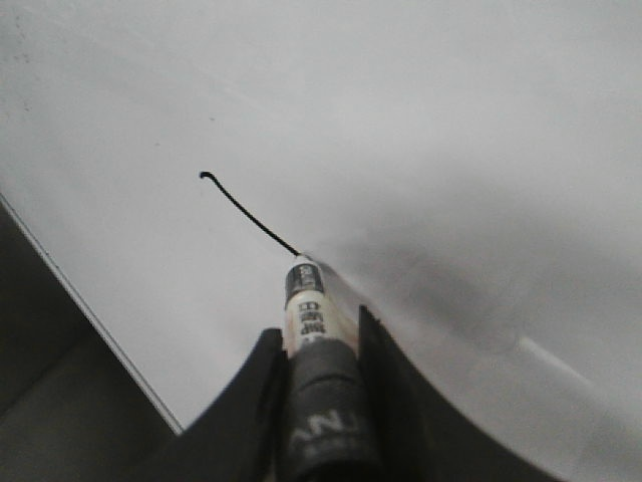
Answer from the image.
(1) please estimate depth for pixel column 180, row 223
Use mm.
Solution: 275
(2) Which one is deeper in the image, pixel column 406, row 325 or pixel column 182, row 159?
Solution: pixel column 182, row 159
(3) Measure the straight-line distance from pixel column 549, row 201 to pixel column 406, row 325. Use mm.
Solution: 75
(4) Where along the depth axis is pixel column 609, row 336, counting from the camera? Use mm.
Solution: 139
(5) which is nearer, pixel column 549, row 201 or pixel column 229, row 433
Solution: pixel column 229, row 433
